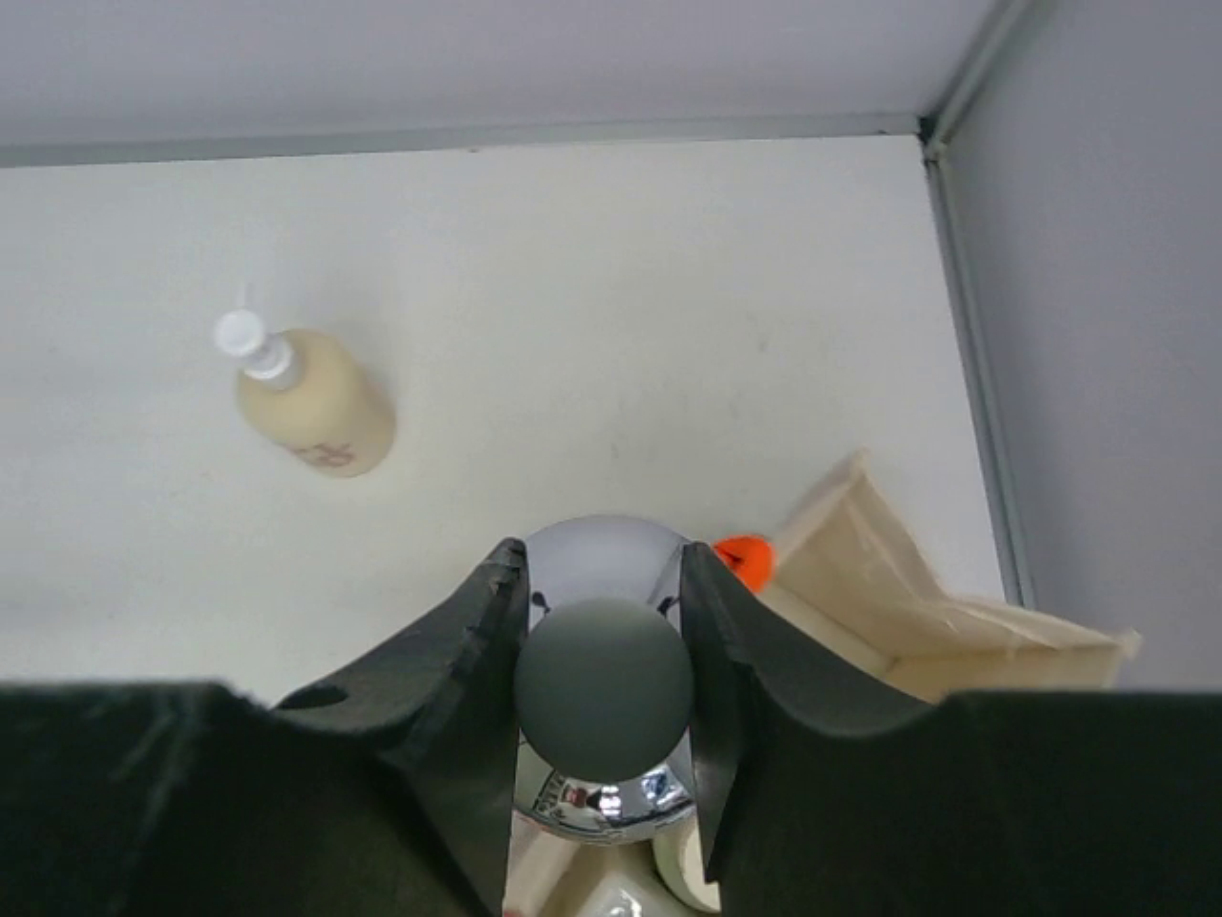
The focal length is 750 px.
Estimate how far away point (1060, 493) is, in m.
0.55
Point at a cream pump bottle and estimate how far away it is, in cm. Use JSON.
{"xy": [308, 396], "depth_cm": 46.3}
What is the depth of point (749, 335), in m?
0.61
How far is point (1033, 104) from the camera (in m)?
0.56
